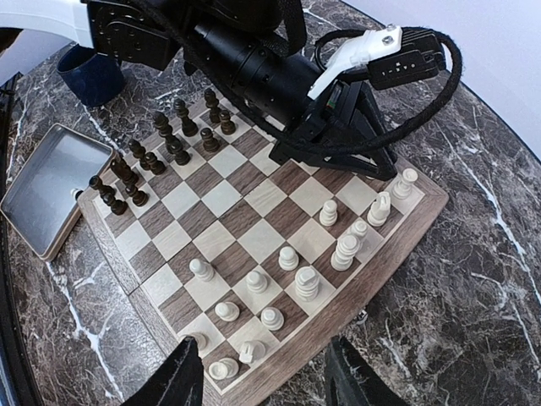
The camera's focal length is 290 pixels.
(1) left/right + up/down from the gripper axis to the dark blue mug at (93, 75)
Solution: Left by 24.7 cm, up by 10.6 cm
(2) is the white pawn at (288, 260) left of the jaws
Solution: No
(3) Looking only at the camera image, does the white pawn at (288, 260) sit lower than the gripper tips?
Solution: No
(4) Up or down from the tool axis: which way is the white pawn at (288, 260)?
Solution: Down
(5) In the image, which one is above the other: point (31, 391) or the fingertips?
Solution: The fingertips
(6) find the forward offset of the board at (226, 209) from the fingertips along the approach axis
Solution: 17.5 cm
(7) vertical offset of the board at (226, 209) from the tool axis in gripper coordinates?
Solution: Down by 3.2 cm
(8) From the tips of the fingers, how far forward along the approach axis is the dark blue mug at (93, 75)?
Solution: 32.6 cm
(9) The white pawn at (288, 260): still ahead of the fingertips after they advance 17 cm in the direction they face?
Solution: No
